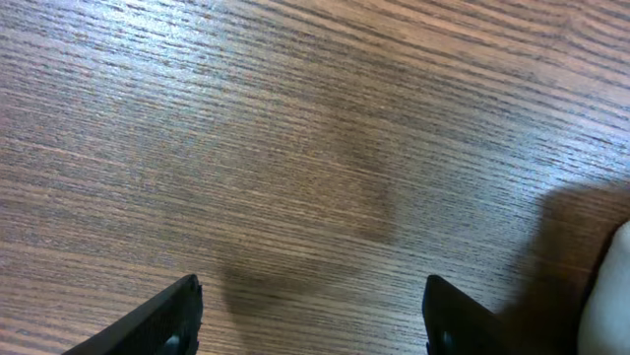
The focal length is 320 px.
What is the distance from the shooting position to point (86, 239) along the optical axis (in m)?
0.106

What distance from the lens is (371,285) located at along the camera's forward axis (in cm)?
11.4

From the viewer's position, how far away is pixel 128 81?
9.3 centimetres

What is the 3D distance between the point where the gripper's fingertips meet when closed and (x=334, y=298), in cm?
2.3

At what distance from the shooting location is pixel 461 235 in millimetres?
110

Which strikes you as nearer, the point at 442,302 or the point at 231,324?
the point at 442,302

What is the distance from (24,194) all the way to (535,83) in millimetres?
164

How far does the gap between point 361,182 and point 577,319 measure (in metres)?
0.103

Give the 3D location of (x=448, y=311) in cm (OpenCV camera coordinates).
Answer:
(3.3, 3.3, 7.8)

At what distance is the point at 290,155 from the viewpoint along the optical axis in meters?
0.101

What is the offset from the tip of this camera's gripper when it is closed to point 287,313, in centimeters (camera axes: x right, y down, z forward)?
(-0.9, 1.5, 2.1)

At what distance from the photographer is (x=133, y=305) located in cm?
11.3

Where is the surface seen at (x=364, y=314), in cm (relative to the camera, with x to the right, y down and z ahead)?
(1.8, 5.0, 11.8)

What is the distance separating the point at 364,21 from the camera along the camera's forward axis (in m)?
0.091

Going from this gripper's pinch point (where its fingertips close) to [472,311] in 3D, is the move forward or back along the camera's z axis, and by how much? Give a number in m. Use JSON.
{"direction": "back", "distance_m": 0.025}

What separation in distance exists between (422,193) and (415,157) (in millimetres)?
13

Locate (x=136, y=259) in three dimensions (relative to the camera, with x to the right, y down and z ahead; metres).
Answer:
(-0.061, 0.028, 0.108)

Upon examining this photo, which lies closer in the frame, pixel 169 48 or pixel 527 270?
pixel 169 48

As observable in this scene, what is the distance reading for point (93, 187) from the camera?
10.1cm

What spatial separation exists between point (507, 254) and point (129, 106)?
0.135 m

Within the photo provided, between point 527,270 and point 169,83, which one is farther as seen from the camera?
point 527,270

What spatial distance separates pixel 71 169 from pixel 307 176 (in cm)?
7.4

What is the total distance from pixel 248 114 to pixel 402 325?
0.094 metres

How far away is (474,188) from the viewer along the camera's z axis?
10.6cm

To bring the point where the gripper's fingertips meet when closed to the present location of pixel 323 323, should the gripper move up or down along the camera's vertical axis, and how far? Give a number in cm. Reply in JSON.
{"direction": "down", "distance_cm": 2.0}
